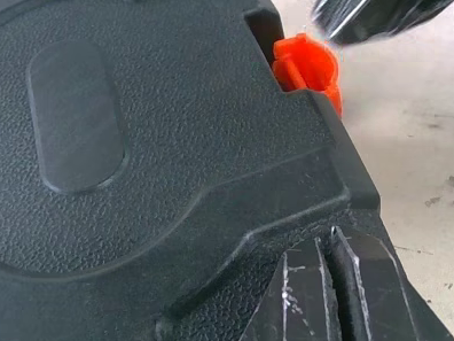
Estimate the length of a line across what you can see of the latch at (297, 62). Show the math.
Actual span ~ 2.3 cm
Opposite edges: (273, 51), (339, 82)
Span in the image = sqrt((339 - 273)**2 + (82 - 51)**2) = 73 px
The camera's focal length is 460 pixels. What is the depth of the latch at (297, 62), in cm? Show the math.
Distance = focal length * actual span / span in the image = 460 * 2.3 / 73 = 14.5 cm
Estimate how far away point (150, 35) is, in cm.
13.5
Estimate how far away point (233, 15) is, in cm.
13.6
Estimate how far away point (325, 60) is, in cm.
14.0
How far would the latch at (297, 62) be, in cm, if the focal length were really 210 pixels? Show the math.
Distance = focal length * actual span / span in the image = 210 * 2.3 / 73 = 6.6 cm
